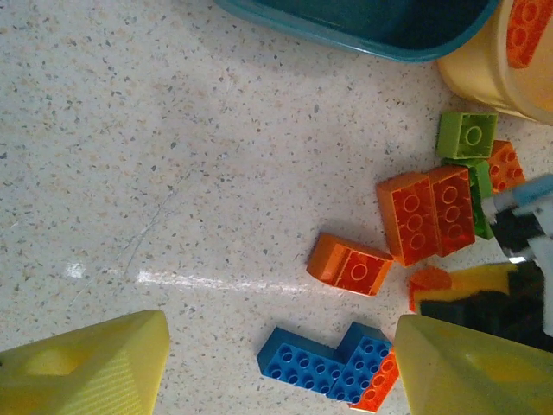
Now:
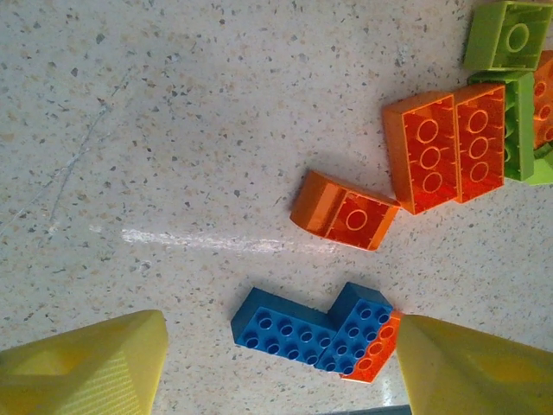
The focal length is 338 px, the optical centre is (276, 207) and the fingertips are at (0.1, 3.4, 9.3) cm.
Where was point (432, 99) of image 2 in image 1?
[413, 180]
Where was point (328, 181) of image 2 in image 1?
[336, 242]
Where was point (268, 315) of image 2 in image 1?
[289, 349]
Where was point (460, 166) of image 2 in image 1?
[439, 228]
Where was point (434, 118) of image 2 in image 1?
[415, 193]
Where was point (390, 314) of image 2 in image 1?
[389, 349]
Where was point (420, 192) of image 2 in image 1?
[408, 249]
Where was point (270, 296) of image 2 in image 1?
[289, 334]
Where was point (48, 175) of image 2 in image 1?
[127, 241]
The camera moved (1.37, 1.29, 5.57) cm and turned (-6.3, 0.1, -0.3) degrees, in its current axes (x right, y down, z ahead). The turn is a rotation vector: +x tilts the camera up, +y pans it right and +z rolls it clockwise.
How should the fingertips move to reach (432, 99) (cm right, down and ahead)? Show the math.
In image 1: (413, 180)
Lens distortion: small
With the camera's turn undone = (413, 180) rotated by (6.3, -0.1, 0.3) degrees = (415, 143)
Parallax in y = 143 − 99 = 44 px
Pixels from centre = 143 − 207 = -64 px
Depth = (focal length × move down − pixels from centre × move ahead) / parallax = (338 × 1.29 − (-64) × 5.57) / 44 = (436.02 − (-356.48)) / 44 = 792.5 / 44 = 18.0 cm
Right of the camera = (x − centre x) × depth / focal length = (432 − 276) × 18.0 / 338 = 8.3 cm
Down from the camera = (y − centre y) × depth / focal length = (99 − 207) × 18.0 / 338 = -5.8 cm
Offset = (right, down, depth) − fingertips = (8.3, -5.8, 18.0) − (0.1, 3.4, 9.3) = (8.2, -9.2, 8.7) cm
If I closed now, would that point be between the fingertips? no
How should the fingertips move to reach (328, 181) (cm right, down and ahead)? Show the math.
In image 1: (336, 242)
Lens distortion: small
With the camera's turn undone = (336, 242) rotated by (6.3, -0.1, 0.3) degrees = (335, 205)
Parallax in y = 205 − 181 = 24 px
Pixels from centre = 205 − 207 = -2 px
Depth = (focal length × move down − pixels from centre × move ahead) / parallax = (338 × 1.29 − (-2) × 5.57) / 24 = (436.02 − (-11.14)) / 24 = 447.16 / 24 = 18.6 cm
Right of the camera = (x − centre x) × depth / focal length = (328 − 276) × 18.6 / 338 = 2.9 cm
Down from the camera = (y − centre y) × depth / focal length = (181 − 207) × 18.6 / 338 = -1.4 cm
Offset = (right, down, depth) − fingertips = (2.9, -1.4, 18.6) − (0.1, 3.4, 9.3) = (2.8, -4.8, 9.3) cm
If I closed now, would that point be between the fingertips? no
